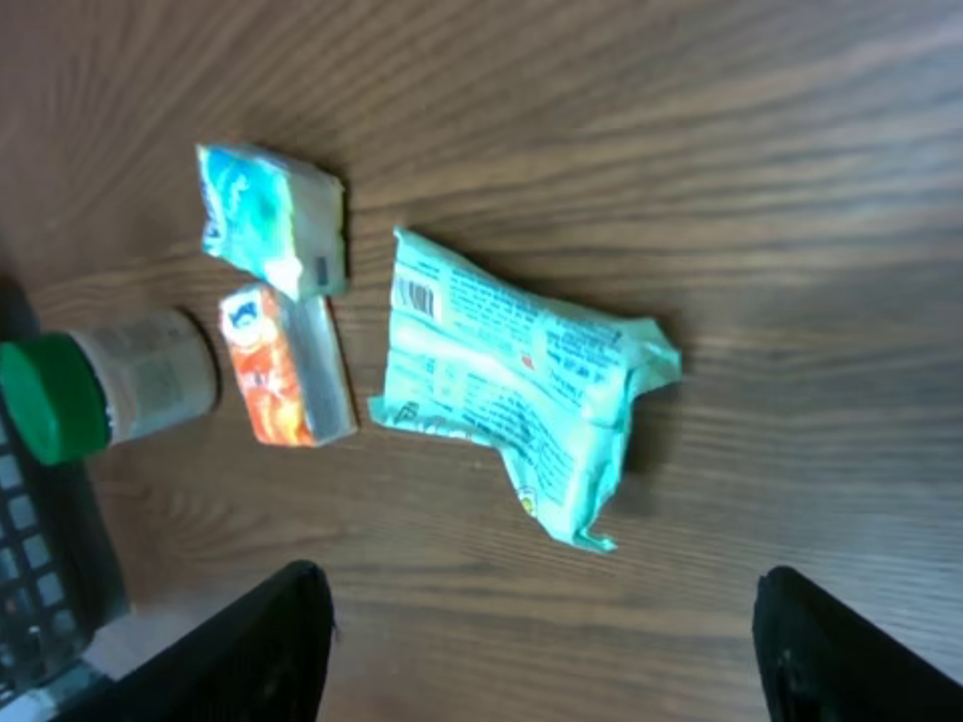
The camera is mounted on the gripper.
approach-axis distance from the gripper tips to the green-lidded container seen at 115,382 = 22.1 cm
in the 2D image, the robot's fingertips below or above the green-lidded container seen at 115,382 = below
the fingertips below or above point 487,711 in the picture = above
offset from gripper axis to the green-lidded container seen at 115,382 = left: 22.2 cm, down: 7.7 cm
